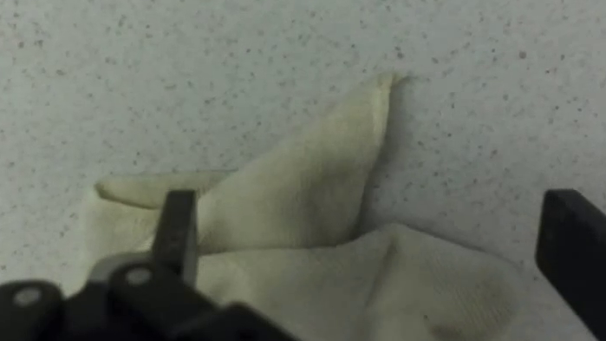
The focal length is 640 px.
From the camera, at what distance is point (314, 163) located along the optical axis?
24.6 centimetres

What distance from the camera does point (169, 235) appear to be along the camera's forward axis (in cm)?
13.1

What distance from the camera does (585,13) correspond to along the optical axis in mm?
252

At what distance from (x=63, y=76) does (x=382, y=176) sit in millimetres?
134

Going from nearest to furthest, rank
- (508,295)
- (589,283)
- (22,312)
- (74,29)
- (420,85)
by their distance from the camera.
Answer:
(22,312)
(589,283)
(74,29)
(420,85)
(508,295)

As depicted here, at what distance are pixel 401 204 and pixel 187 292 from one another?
0.572 ft

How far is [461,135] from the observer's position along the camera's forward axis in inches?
10.47

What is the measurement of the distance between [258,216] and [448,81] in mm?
92

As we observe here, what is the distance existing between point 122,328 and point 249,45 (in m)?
0.15

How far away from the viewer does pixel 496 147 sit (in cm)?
27.0

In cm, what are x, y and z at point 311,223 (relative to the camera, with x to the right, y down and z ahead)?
(0.3, 2.0, 25.1)

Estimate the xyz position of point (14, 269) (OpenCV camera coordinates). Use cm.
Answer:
(-12.2, 4.2, 26.1)

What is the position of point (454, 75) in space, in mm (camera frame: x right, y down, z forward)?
(59, -37, 255)

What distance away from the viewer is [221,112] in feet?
0.81

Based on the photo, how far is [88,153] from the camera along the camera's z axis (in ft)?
0.81

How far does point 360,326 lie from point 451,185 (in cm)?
7.0

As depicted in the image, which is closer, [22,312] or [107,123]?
[22,312]

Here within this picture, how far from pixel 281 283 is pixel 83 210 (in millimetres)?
84

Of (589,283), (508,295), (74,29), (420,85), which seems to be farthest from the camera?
(508,295)

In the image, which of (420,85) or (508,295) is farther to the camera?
(508,295)

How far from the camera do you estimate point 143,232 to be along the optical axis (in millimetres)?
252

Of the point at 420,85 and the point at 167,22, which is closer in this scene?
the point at 167,22

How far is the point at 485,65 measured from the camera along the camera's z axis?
0.837ft
